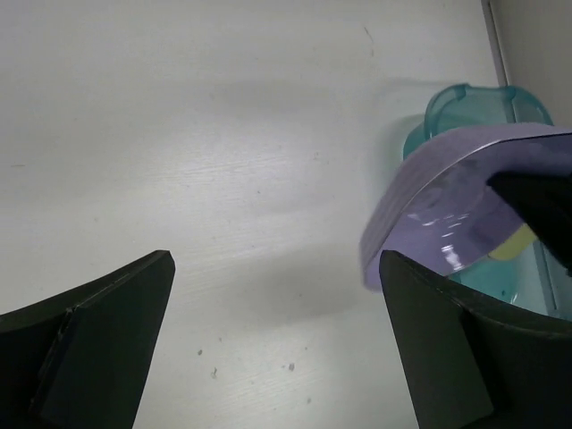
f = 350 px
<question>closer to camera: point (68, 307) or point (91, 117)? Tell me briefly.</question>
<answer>Pretty sure it's point (68, 307).</answer>
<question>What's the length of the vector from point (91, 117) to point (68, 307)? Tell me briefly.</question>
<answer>Roughly 329mm in a straight line.</answer>
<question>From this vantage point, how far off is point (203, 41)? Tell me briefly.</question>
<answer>I'd estimate 406mm.</answer>
